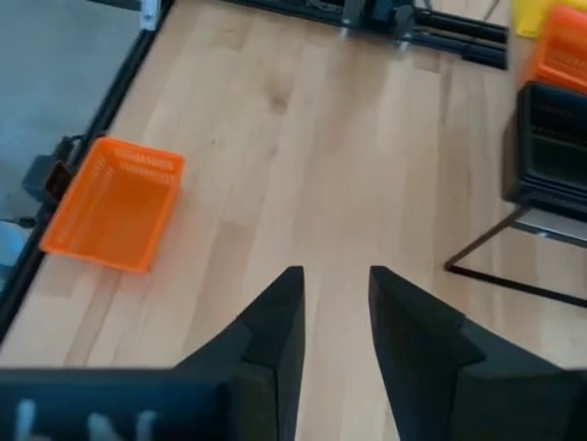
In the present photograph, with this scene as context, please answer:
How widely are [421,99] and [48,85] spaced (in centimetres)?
154.9

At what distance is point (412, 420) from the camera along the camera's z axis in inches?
2.94

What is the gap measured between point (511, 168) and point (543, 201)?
4.0cm

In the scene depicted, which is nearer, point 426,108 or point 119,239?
point 119,239

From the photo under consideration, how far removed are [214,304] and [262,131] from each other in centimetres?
26.5

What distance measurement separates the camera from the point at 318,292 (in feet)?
1.589

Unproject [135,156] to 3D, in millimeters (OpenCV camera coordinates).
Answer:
(-199, -81, 492)

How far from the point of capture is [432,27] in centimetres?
71.6

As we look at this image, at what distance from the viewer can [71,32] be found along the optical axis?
5.609 ft

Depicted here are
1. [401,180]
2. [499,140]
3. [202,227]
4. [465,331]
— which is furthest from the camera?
[499,140]

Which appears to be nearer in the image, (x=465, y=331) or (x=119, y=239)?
(x=465, y=331)

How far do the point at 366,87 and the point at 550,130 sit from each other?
12.11 inches

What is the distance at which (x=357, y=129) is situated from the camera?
1.990 ft

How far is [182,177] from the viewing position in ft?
1.761

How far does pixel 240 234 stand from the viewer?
507mm

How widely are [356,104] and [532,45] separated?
0.246 meters

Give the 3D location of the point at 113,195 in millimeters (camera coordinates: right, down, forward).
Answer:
(-235, -33, 509)

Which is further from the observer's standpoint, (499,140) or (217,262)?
(499,140)

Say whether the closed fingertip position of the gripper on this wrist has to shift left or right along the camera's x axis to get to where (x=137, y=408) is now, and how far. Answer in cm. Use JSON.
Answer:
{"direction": "left", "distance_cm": 2.3}

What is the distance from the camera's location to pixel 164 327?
0.446 meters

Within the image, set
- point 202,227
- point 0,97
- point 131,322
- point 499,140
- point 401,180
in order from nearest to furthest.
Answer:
point 131,322, point 202,227, point 401,180, point 499,140, point 0,97

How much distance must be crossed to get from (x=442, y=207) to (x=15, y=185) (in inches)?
56.36

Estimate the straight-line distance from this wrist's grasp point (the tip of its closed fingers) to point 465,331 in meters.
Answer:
0.045

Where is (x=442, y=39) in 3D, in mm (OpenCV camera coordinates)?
(265, -323, 700)

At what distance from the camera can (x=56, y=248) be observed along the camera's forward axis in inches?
16.64

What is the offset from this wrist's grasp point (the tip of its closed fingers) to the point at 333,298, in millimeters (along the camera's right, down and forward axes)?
(39, 77, 374)

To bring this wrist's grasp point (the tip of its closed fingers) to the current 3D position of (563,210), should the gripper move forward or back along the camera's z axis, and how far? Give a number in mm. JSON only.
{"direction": "forward", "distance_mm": 249}
